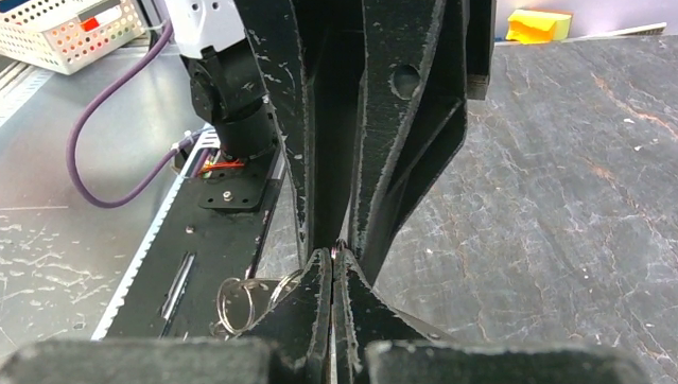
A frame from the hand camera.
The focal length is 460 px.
point (200, 166) distance from viewpoint (centimetres) = 55.3
point (664, 250) minus point (397, 3) depth (centimetres) = 27.8
point (664, 250)–point (200, 166) distance (centimetres) = 48.3
point (53, 265) distance to camera (centimetres) = 46.8
less depth (point (116, 274) vs point (334, 12)) = point (334, 12)
estimated depth of point (270, 210) (centimetres) = 48.5
